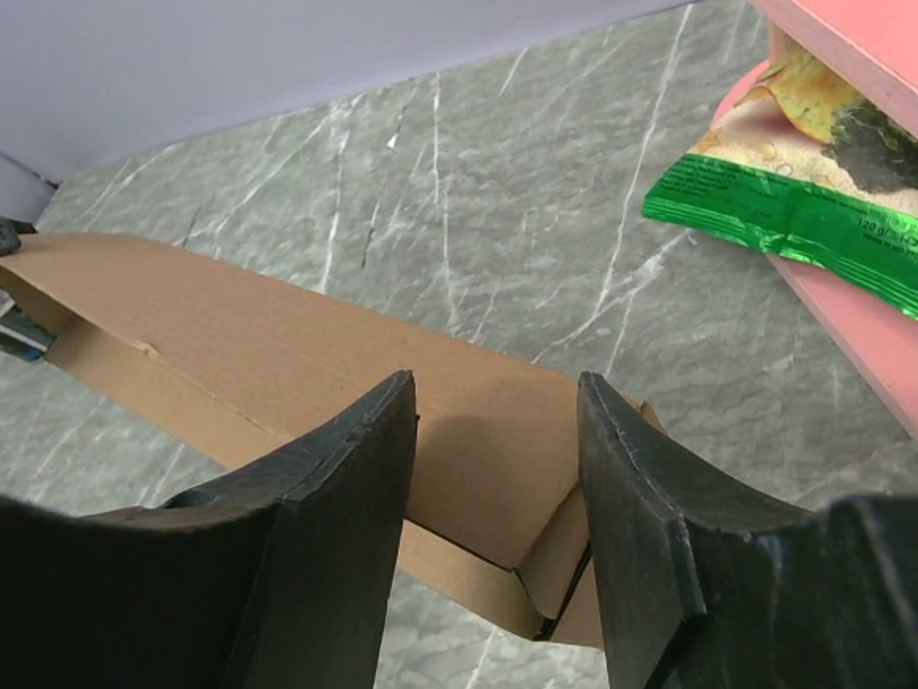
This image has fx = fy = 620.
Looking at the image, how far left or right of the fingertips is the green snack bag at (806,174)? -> 13.9 centimetres right.
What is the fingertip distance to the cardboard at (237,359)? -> 8.8 centimetres.
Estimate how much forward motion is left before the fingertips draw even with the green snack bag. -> 15.4 centimetres.
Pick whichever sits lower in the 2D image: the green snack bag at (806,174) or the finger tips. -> The finger tips.
